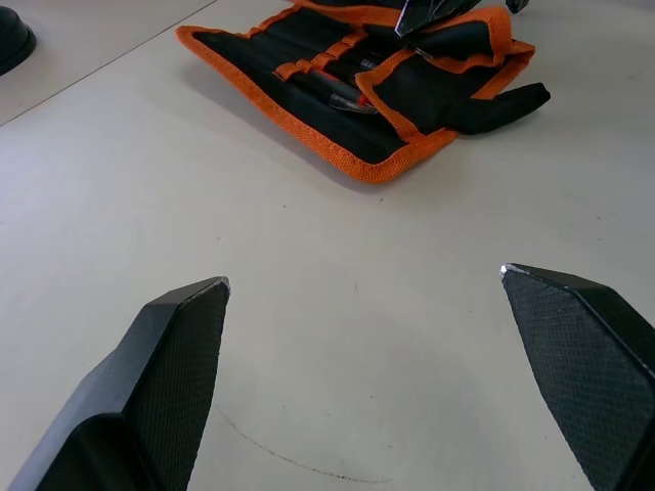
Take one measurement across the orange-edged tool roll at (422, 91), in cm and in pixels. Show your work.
Real size ≈ 15.9 cm
Opposite edges: (242, 91), (547, 91)
Apparent size = 547 - 242 = 305 px
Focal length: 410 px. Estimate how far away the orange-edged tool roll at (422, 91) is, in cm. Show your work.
Depth = focal length × real size / apparent size = 410 × 15.9 / 305 = 21.4 cm
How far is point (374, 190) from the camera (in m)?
0.186
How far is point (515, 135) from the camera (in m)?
0.203
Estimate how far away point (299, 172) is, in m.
0.193
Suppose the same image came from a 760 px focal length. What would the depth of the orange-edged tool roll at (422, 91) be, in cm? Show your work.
Depth = focal length × real size / apparent size = 760 × 15.9 / 305 = 39.6 cm
